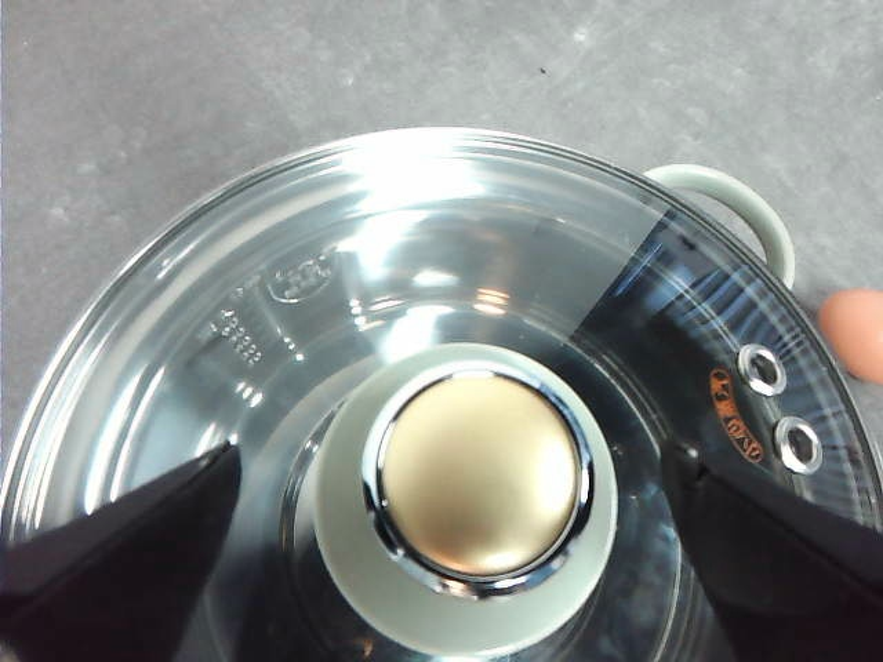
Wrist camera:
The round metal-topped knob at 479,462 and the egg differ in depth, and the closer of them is the round metal-topped knob.
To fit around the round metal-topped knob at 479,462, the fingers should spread 39 mm.
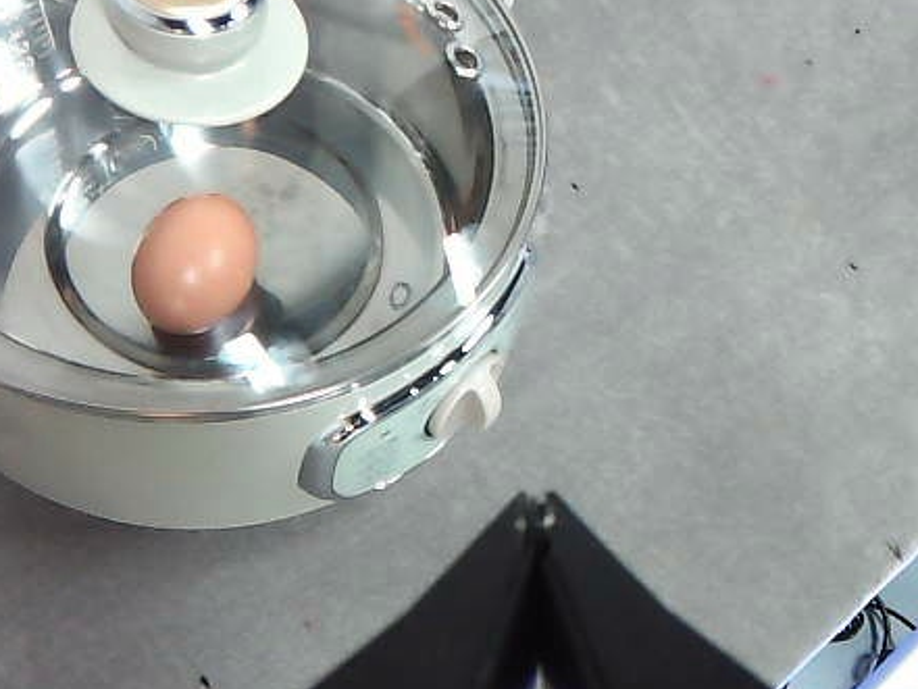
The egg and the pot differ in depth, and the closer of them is the pot.
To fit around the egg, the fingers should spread 46 mm.
